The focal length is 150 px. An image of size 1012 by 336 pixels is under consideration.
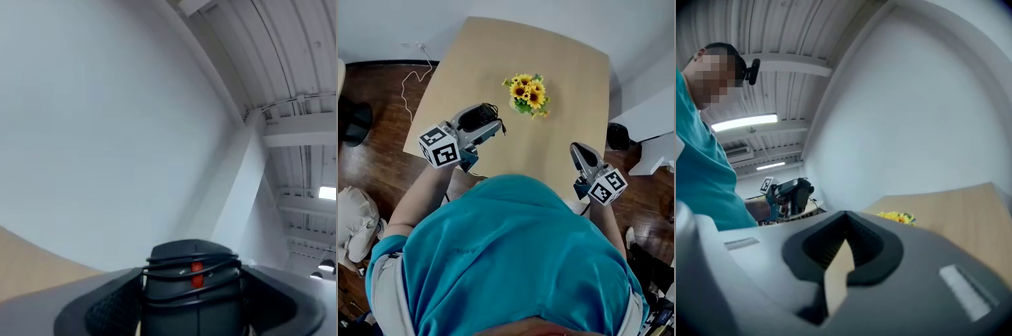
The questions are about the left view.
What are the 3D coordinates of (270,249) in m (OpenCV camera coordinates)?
(2.349, 1.806, 2.657)

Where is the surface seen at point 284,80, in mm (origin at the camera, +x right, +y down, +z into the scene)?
(1176, -988, 1264)

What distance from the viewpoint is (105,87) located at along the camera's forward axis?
0.849 metres

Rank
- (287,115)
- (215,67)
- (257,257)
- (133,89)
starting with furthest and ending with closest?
(257,257) → (287,115) → (215,67) → (133,89)

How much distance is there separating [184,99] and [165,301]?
1317mm

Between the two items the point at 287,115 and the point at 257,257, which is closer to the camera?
the point at 287,115

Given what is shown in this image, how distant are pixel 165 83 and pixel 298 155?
2.099m

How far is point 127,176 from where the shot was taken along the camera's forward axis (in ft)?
3.010

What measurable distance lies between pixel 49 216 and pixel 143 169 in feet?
1.959

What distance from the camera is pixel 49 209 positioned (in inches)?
25.53

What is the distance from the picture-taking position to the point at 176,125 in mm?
1156

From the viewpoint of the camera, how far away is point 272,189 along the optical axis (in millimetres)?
2284

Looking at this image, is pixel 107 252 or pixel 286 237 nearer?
pixel 107 252

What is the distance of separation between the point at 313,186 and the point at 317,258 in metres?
3.592

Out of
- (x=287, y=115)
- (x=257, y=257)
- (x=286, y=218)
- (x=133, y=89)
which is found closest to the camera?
(x=133, y=89)

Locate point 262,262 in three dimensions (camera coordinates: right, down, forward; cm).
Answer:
(199.1, 194.7, 241.0)

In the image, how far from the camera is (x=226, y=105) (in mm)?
1521

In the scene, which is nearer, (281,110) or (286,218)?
(281,110)

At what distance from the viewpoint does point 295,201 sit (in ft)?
7.776

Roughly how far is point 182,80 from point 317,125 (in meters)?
1.435

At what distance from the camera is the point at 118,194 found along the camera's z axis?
2.870 ft

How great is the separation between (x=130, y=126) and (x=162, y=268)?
3.088 ft

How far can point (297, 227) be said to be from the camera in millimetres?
3268
